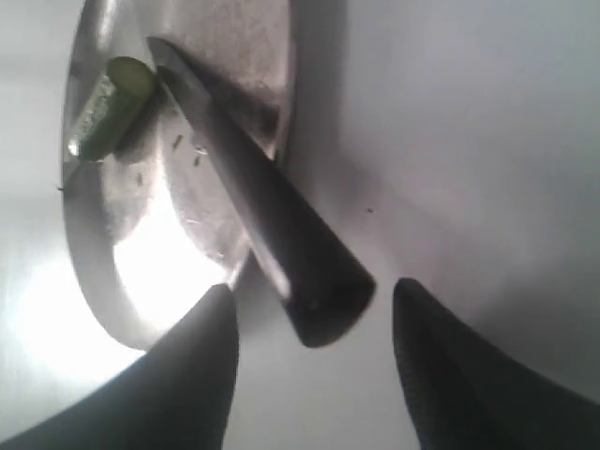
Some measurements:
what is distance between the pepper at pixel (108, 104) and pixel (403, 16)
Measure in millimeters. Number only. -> 173
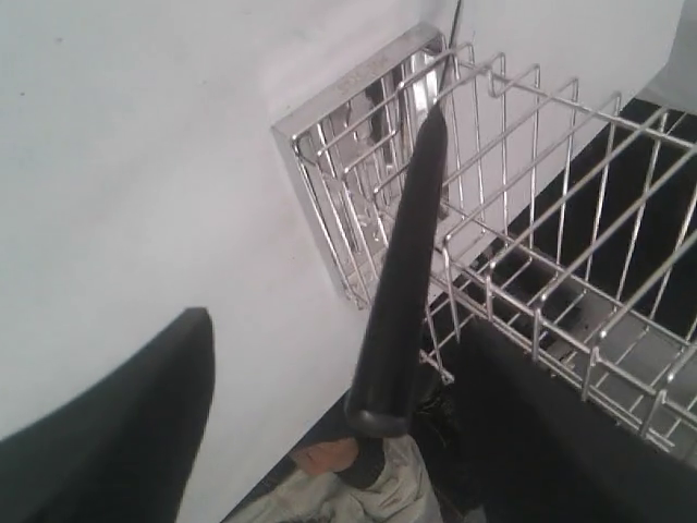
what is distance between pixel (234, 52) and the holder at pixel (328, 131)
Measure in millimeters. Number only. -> 68
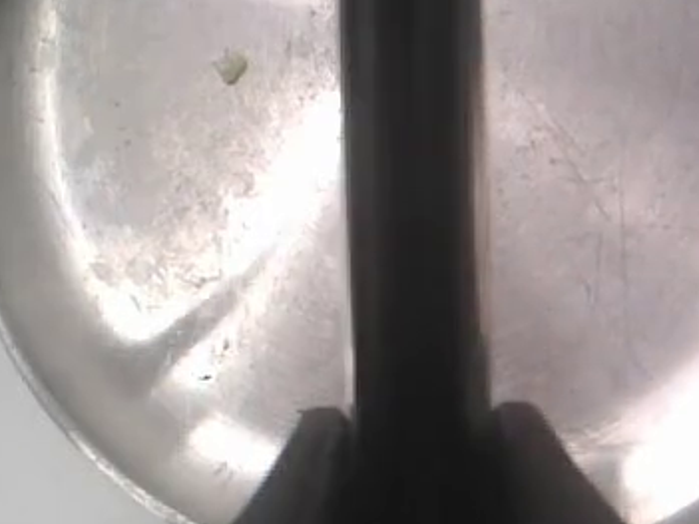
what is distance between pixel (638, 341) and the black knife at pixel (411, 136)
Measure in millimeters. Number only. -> 129
